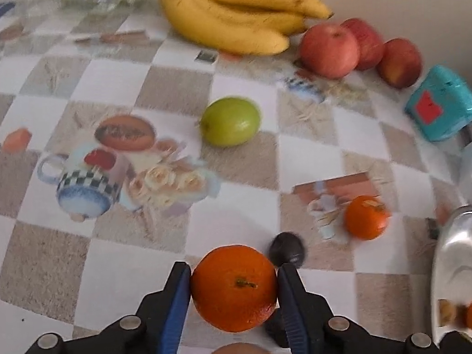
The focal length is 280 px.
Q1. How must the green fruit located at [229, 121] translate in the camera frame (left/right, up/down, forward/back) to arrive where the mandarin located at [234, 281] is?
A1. 0.1 in to the right, then 3.5 in down, then 3.8 in back

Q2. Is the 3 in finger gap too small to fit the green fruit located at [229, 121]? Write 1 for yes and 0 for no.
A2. 0

